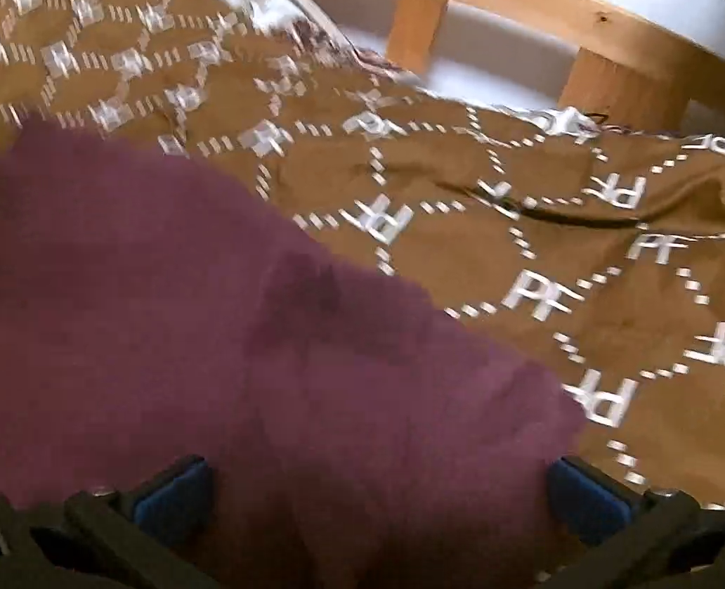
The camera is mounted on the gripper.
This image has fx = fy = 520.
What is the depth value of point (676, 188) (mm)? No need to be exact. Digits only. 260
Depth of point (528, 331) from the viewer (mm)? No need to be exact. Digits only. 245
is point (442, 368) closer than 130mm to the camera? no
